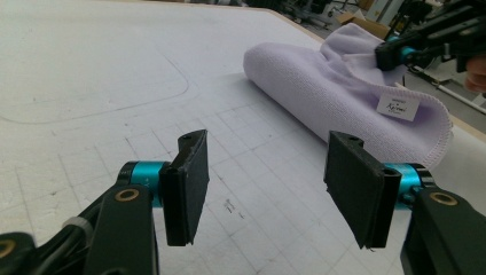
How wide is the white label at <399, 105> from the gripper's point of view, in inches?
approximately 0.6 in

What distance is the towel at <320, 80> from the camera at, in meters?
approximately 0.226 m

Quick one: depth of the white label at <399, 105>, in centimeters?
approximately 20.9 cm

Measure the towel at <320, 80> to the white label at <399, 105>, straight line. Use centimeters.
approximately 6.9 cm

